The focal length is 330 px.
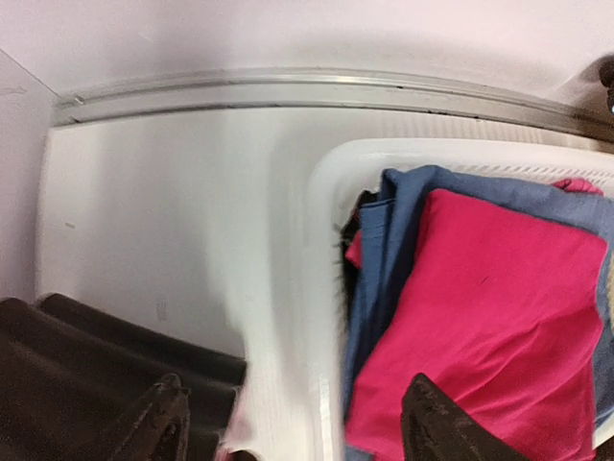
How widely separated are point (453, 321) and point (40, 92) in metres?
0.45

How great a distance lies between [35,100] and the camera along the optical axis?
26.8cm

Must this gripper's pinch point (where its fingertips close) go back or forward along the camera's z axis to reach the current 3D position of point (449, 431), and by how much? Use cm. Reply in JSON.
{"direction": "back", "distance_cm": 3.2}

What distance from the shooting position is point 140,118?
0.29 m

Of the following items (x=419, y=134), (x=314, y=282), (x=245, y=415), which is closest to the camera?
(x=314, y=282)

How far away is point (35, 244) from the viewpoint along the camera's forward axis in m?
0.28

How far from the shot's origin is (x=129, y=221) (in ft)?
0.91

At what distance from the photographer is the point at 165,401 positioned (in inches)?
3.10

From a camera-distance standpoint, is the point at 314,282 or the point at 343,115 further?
the point at 343,115

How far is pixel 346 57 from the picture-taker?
0.29 metres

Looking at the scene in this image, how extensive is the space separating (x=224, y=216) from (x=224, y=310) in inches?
3.20

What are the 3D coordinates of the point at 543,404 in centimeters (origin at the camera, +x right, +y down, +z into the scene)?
(19.2, 14.0, 18.0)

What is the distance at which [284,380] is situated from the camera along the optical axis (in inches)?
10.45

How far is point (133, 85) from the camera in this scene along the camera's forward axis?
11.95 inches

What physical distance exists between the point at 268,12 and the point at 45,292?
0.34m

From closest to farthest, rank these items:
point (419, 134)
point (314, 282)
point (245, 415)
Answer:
point (314, 282), point (245, 415), point (419, 134)

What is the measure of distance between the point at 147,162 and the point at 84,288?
138mm

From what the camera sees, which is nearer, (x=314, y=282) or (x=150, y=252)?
(x=314, y=282)

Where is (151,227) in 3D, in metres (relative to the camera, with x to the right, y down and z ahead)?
(-0.134, 0.001, 0.277)

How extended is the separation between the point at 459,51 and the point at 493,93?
82 mm

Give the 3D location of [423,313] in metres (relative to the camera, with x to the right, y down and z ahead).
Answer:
(0.068, 0.048, 0.167)

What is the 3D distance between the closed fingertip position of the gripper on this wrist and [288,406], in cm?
20.2

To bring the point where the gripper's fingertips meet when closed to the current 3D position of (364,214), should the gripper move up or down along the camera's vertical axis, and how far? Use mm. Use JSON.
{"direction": "up", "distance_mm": 59}

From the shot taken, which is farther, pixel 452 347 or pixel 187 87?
pixel 187 87

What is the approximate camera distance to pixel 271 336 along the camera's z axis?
0.884 feet

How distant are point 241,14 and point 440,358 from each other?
292mm

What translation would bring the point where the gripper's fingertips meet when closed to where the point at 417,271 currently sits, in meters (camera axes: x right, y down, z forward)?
(0.064, -0.028, 0.073)
